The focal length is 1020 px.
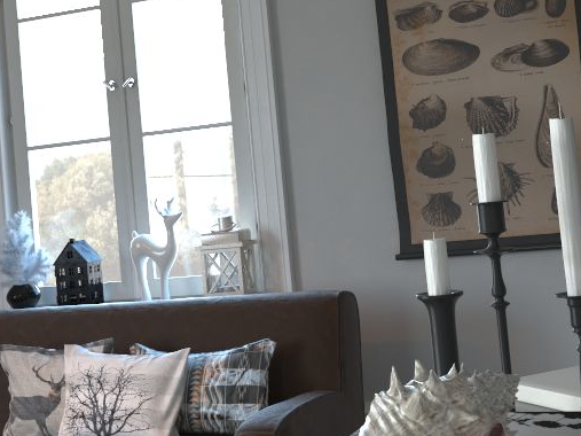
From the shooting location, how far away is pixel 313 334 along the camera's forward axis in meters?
3.26

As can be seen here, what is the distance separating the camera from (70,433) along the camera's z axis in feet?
10.6

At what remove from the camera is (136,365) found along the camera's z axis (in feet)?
10.5

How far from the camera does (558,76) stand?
3.48 metres

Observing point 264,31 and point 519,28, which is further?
point 264,31

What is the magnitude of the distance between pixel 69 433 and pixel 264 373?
2.06ft

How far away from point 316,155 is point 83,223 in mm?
1111

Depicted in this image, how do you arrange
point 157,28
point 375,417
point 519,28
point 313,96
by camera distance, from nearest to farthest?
point 375,417 < point 519,28 < point 313,96 < point 157,28

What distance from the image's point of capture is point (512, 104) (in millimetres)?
3552

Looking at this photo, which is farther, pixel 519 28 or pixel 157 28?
pixel 157 28

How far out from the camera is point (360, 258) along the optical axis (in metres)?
3.84

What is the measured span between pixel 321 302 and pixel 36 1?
2031mm

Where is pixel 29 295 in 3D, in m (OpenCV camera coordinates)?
(-1.07, 0.31, 4.24)

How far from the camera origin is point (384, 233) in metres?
3.80

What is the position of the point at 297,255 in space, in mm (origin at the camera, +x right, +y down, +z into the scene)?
(28, 142, 3935)

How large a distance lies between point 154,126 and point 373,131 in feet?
3.16

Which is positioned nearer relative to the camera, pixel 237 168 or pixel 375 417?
pixel 375 417

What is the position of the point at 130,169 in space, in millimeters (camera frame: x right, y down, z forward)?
(-662, -203, 4233)

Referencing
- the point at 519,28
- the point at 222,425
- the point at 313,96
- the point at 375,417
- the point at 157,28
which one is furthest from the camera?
the point at 157,28

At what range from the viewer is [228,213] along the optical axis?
13.4 feet

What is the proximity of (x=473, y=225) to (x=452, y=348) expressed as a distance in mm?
2399

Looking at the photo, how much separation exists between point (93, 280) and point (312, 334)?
1278mm

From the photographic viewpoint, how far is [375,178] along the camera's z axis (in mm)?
3800
